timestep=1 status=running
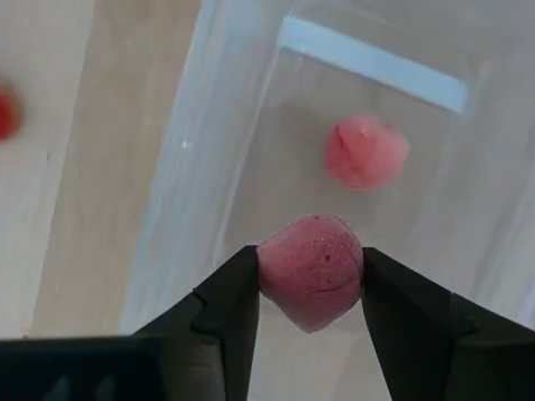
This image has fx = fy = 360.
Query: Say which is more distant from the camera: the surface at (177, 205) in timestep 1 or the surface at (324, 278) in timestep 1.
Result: the surface at (177, 205) in timestep 1
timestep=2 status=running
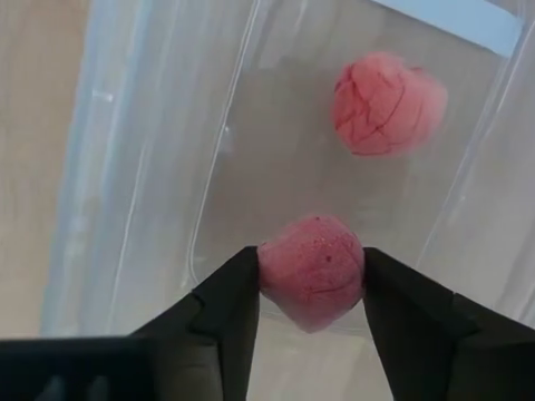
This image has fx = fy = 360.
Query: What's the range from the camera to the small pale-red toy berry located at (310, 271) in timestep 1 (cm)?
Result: 9.1 cm
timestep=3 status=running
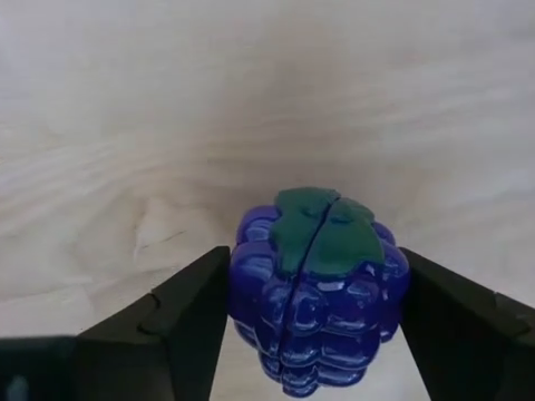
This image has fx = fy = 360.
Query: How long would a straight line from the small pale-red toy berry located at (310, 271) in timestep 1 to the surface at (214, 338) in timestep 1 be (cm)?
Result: 3.8 cm
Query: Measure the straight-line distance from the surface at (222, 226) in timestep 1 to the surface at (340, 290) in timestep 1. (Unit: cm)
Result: 7.4 cm
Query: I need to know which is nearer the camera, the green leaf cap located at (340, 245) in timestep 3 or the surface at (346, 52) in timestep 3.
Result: the green leaf cap located at (340, 245) in timestep 3
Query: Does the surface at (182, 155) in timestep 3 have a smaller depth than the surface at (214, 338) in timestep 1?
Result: no
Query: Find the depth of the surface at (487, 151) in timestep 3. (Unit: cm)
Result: 11.0 cm
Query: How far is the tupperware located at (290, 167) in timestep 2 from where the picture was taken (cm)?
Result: 11.9 cm
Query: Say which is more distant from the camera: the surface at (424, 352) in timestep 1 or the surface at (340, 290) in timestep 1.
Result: the surface at (340, 290) in timestep 1
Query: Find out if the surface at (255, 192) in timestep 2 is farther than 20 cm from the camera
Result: no
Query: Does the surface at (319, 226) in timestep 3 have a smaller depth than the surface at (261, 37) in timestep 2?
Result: yes
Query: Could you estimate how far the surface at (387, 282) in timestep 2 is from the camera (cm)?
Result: 8.4 cm
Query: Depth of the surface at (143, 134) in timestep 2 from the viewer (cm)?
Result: 11.4 cm
